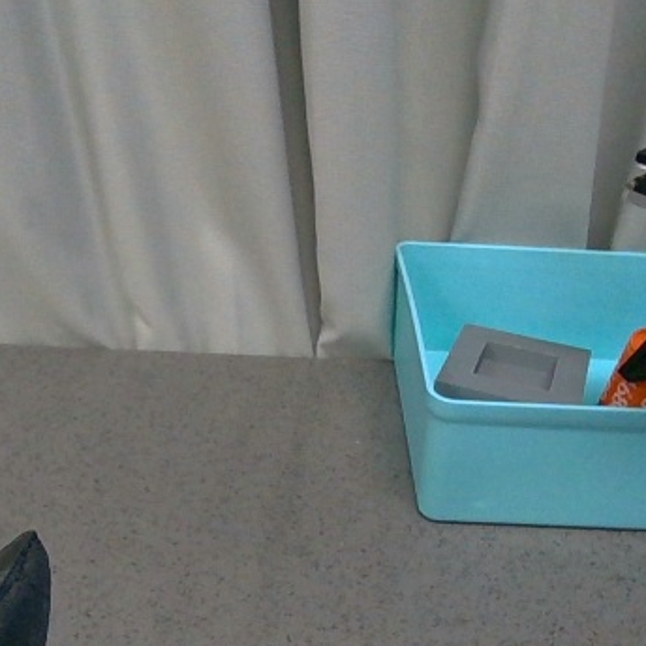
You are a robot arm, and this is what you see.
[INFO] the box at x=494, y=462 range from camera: 0.452 m
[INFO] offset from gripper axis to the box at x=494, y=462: 0.118 m right / 0.185 m down
